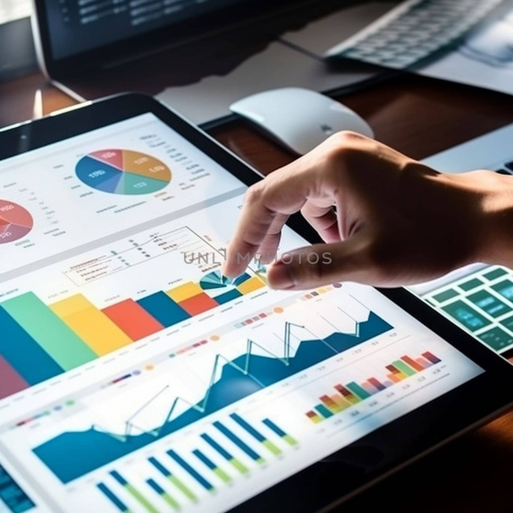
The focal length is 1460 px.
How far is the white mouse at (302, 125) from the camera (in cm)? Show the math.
Endpoints: (230, 107), (374, 136)
True span ≈ 10.2 cm
Span in pixels = √((374 - 230)² + (136 - 107)²) = 147 px
Depth = focal length × true span / span in pixels = 1460 × 10.2 / 147 = 101.3 cm
